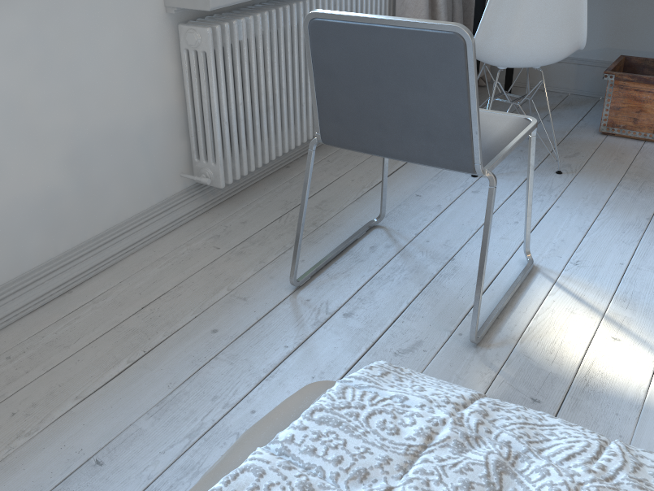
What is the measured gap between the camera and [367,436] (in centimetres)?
71

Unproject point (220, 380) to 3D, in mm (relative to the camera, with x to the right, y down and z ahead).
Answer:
(-255, 322, 1731)

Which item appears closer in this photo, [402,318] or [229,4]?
[402,318]

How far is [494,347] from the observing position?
1833 millimetres

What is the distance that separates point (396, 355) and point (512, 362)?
282mm

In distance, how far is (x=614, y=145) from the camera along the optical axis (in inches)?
121

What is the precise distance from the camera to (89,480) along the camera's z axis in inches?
57.3

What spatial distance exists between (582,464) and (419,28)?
3.57 feet

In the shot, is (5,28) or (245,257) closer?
(5,28)

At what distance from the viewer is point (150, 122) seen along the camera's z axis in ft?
7.55

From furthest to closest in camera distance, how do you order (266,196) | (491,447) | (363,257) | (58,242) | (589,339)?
(266,196), (363,257), (58,242), (589,339), (491,447)

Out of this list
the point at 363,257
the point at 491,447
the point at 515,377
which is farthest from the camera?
the point at 363,257

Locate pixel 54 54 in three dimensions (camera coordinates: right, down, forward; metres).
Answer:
(-0.74, -0.52, 1.93)

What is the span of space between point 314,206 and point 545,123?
1382 millimetres

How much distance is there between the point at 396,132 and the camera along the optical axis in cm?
174

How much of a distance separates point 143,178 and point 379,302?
2.93 ft

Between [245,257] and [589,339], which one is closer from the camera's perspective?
[589,339]

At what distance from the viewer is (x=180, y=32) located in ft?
7.47

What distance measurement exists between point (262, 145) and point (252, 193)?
0.62ft

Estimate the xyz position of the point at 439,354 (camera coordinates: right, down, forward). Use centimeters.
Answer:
(28, 27, 181)

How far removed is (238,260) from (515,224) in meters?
0.94

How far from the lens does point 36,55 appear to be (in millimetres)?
1881

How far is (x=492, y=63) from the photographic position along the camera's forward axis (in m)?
2.65
